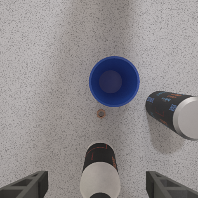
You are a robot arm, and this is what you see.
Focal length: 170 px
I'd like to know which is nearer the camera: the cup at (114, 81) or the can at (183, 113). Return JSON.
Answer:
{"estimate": "can"}
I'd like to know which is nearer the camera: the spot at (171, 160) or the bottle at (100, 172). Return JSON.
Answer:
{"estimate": "bottle at (100, 172)"}
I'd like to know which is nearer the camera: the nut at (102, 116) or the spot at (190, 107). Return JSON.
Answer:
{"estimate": "spot at (190, 107)"}
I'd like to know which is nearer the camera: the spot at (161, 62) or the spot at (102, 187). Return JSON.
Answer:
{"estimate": "spot at (102, 187)"}
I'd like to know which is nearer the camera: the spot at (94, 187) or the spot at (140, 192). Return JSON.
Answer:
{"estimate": "spot at (94, 187)"}
